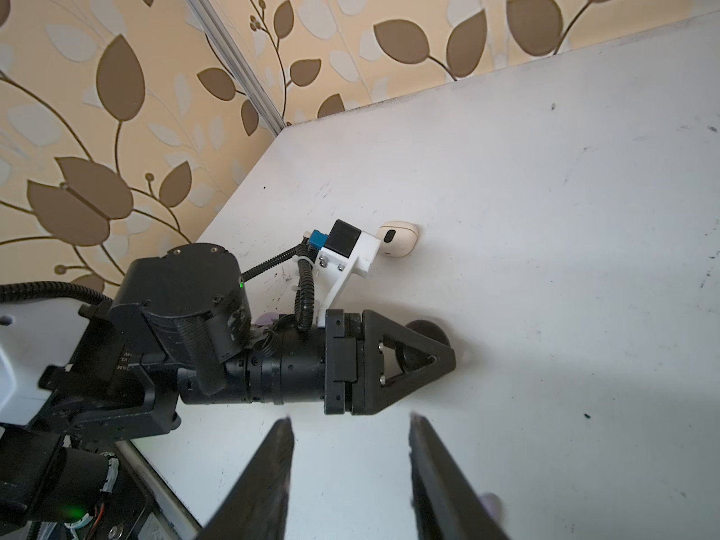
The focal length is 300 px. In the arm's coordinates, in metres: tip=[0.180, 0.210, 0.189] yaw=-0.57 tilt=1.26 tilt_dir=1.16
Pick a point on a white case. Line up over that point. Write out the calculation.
White case: pixel (396, 239)
Where the gripper would land: (462, 508)
Offset right in the image ≈ -0.010 m
Offset up in the image ≈ 0.241 m
Image right, in the arm's axes = (cos(yaw), sin(yaw)) = (cos(-0.57), sin(-0.57)) = (0.842, -0.540)
Image up, in the arm's axes = (-sin(yaw), cos(yaw)) = (0.540, 0.842)
Move = offset right × image right + offset up × image up = -0.010 × (0.842, -0.540) + 0.241 × (0.540, 0.842) = (0.122, 0.208) m
Target = tip + move = (0.180, 0.210) + (0.122, 0.208) = (0.302, 0.418) m
Length of the move = √(0.122² + 0.208²) = 0.241 m
Already lined up (within 0.02 m)? 0.241 ≥ 0.02, so no
